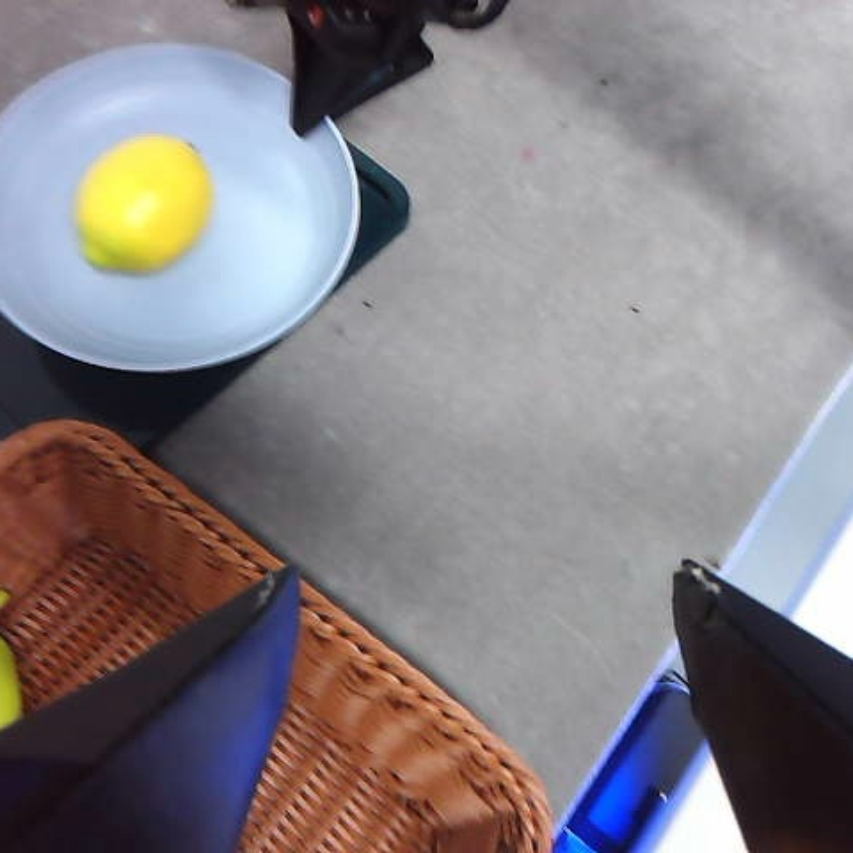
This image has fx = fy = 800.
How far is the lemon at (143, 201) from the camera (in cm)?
42.4
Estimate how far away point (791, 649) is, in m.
0.082
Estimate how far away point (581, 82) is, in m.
0.577
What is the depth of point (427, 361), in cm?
47.3
